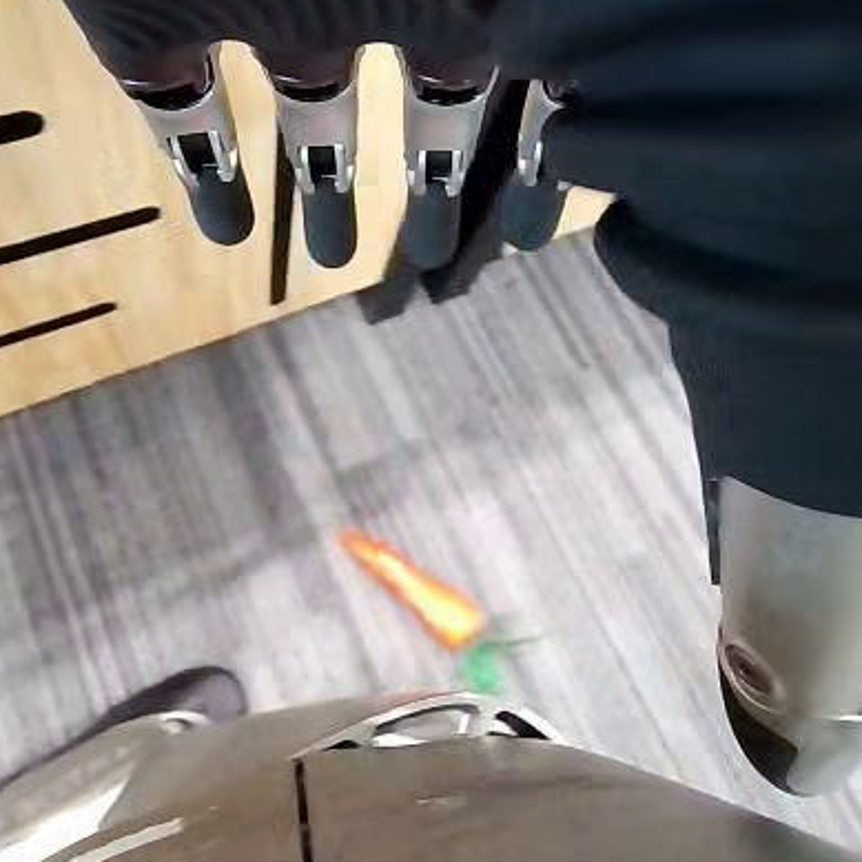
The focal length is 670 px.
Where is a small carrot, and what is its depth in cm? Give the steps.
Location: (450, 614)
Edges: (364, 534), (474, 637)
Span in the image = √((474 - 364)² + (637 - 534)²) = 151 px
Real span ≈ 14.2 cm
Distance = focal length · real span / span in the image = 670 · 14.2 / 151 = 63.0 cm
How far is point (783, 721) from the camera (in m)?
0.108
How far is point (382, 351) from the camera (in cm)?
71.8
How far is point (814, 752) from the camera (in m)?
0.110
